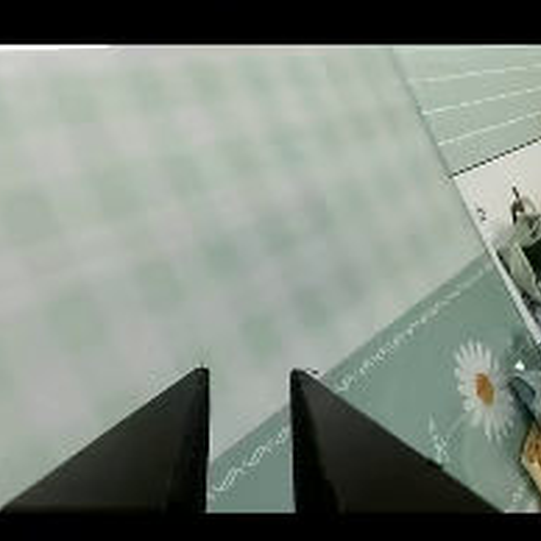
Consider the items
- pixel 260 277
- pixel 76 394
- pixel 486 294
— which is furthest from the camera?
pixel 486 294

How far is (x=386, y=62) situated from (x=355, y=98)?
13.6 centimetres

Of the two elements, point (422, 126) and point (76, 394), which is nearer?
point (76, 394)

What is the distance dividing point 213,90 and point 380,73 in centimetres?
34.4

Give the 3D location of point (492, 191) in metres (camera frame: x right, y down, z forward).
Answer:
(0.341, -0.122, 1.040)

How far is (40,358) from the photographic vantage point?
1.431 feet

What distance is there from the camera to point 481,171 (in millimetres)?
1038

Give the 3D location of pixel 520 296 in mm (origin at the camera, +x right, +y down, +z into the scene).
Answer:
(356, 38, 961)

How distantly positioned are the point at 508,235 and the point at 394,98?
28.3 cm

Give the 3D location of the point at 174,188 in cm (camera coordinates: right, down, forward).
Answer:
(-8.2, -7.0, 57.1)

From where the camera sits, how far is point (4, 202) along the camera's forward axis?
18.02 inches

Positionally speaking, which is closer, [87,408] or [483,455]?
[87,408]

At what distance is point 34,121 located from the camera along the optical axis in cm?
49.8

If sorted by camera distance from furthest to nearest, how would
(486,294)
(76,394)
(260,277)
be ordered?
(486,294)
(260,277)
(76,394)

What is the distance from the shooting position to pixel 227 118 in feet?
2.141

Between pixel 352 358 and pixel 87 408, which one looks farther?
pixel 352 358

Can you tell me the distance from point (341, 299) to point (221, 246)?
152mm

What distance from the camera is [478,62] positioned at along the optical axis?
1.203 metres

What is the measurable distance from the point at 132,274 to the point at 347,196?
31.6 cm

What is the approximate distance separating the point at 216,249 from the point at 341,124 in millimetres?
295

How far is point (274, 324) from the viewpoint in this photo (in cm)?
59.6

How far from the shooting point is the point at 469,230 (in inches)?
36.55

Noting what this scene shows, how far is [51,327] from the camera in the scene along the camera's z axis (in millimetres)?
449
